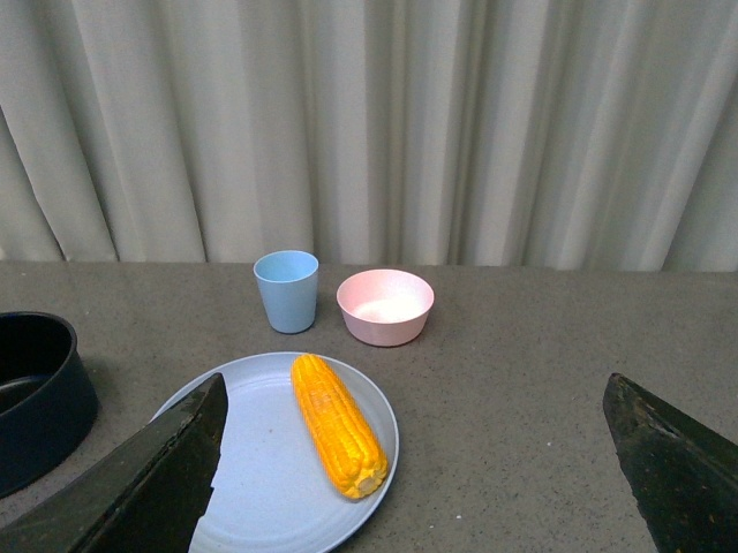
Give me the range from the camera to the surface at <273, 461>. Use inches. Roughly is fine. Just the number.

16

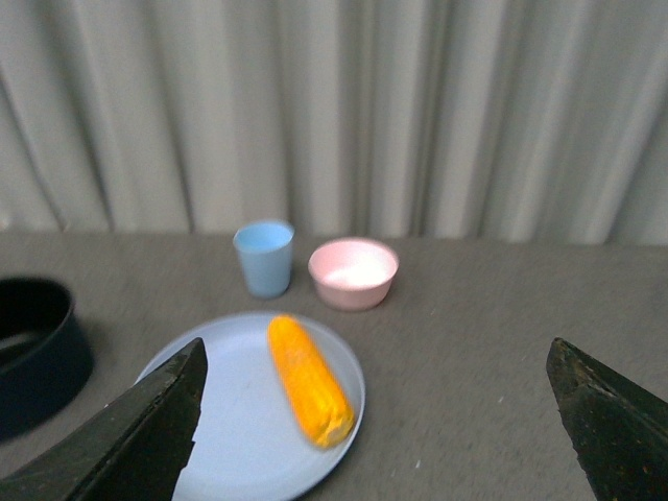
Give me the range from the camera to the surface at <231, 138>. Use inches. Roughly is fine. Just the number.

25

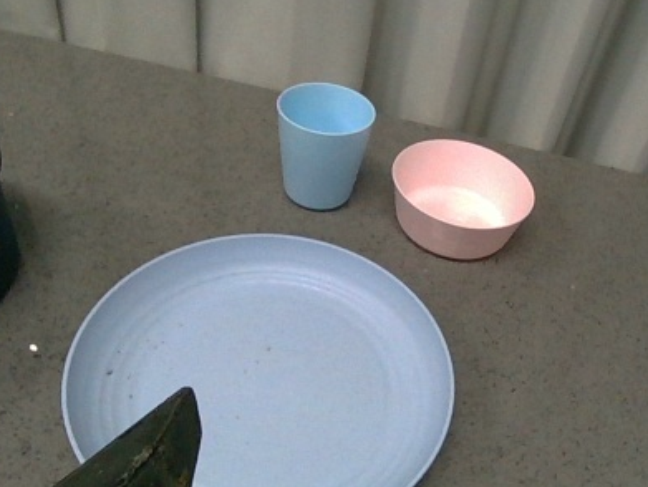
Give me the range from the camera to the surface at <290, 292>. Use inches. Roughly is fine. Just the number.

19

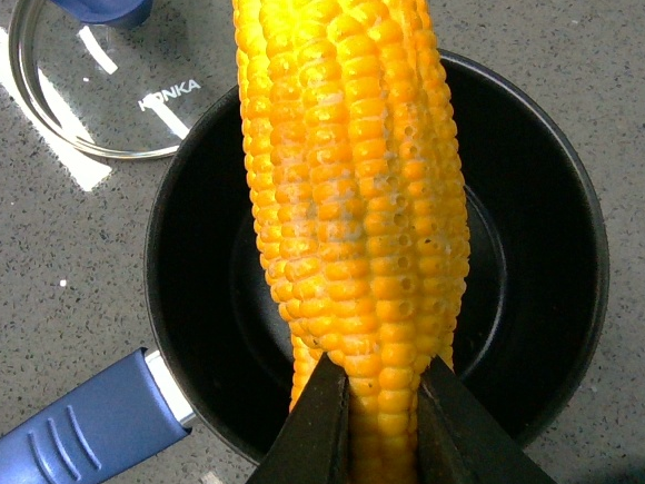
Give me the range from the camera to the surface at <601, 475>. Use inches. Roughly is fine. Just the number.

8

